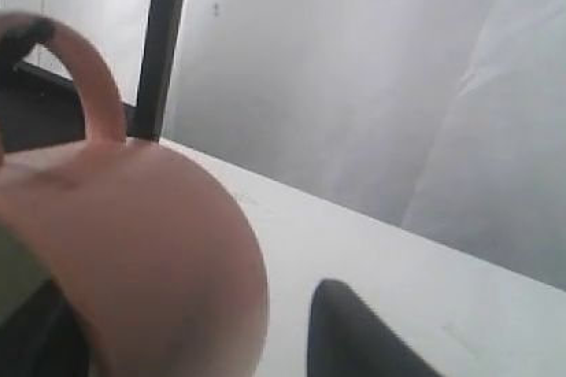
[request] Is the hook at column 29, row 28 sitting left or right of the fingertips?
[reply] Left.
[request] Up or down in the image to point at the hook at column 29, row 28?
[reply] Up.
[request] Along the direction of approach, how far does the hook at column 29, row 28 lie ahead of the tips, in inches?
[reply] Approx. 1.1 inches.
